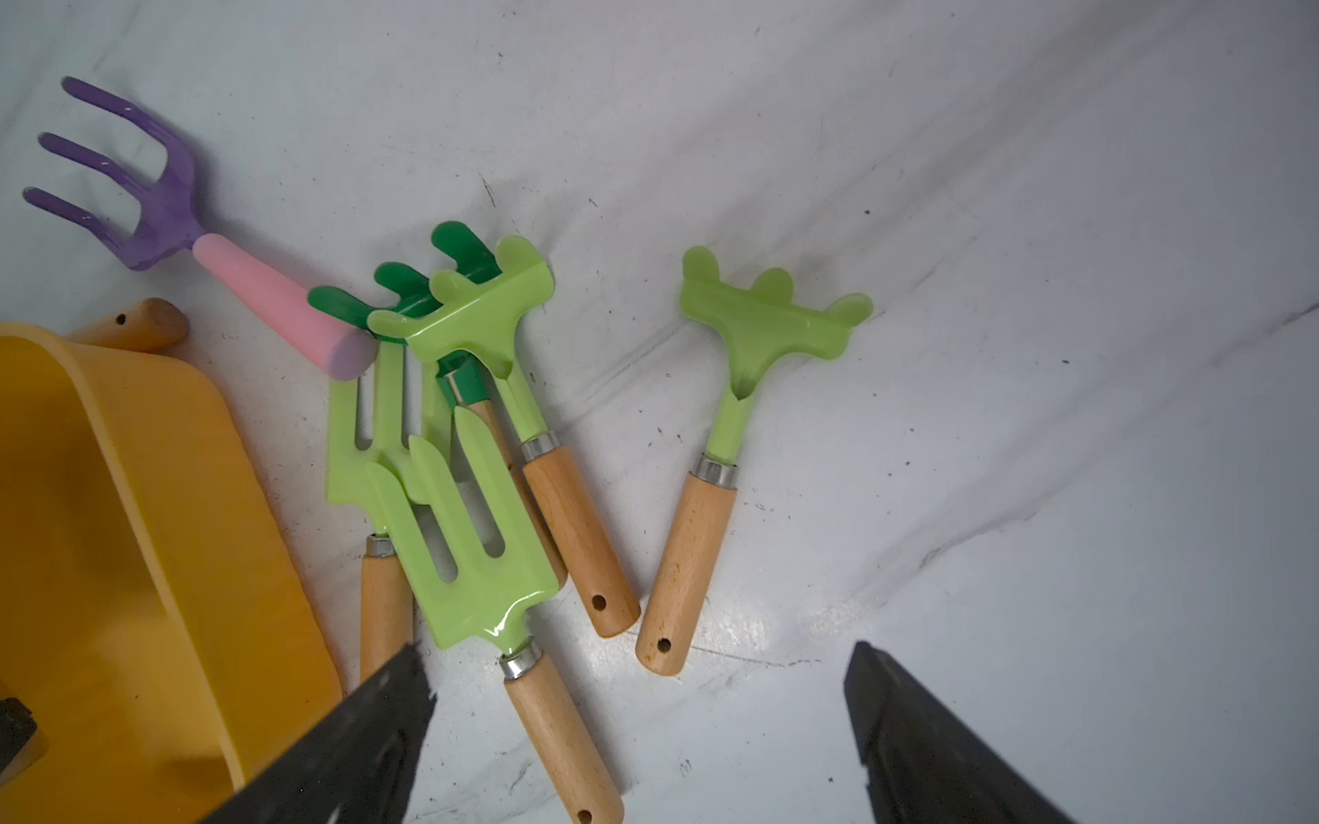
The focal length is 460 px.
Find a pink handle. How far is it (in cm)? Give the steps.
Position in the image: (336, 345)
Edges: (204, 235), (366, 369)
Size in the image = sqrt((366 - 204)^2 + (369 - 235)^2) = 210 px
Physical size: about 10.2 cm
Depth = focal length * physical size / size in the image = 460 * 10.2 / 210 = 22.3 cm
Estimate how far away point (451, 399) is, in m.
0.212
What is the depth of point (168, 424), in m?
0.212
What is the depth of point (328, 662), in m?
0.240
